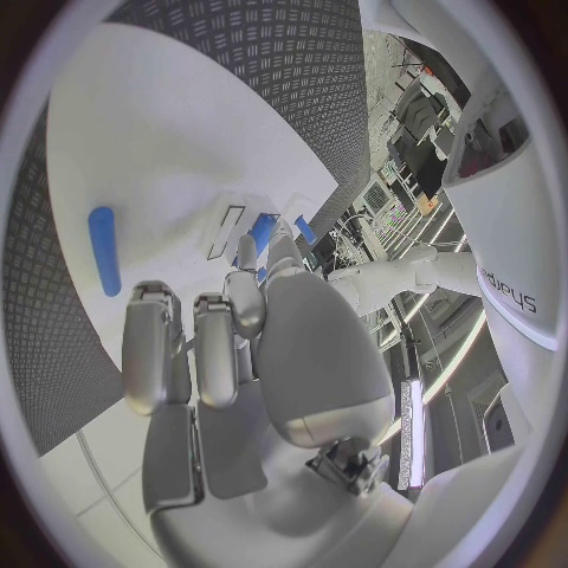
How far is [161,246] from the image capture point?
0.349 ft

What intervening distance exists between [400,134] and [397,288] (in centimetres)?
181.8

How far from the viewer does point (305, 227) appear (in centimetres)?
26.2

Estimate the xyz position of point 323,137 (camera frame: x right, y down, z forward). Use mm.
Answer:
(54, -139, 157)

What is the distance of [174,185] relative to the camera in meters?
0.082

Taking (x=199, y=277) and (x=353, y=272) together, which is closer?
(x=199, y=277)

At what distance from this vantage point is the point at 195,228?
0.123m

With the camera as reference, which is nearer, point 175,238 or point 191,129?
point 191,129

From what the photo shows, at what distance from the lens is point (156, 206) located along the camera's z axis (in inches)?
3.22

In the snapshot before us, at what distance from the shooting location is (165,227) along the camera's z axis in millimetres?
98

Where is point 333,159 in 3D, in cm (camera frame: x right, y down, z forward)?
(8.3, -15.2, 20.8)

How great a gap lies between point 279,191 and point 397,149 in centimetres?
189.2

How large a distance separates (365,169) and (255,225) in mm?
383

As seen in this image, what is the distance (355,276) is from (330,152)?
0.258 metres

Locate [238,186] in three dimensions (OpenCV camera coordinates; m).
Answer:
(-0.034, -0.066, 0.125)

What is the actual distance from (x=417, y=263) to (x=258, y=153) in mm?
460

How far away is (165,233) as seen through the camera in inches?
3.98

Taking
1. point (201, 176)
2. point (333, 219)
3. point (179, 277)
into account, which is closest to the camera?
point (201, 176)

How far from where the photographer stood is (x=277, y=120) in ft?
0.329

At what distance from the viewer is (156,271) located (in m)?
0.119

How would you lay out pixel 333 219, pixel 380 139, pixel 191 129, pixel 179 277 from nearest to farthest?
pixel 191 129 → pixel 179 277 → pixel 333 219 → pixel 380 139

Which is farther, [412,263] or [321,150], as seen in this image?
[412,263]

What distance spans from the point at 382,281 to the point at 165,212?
444mm
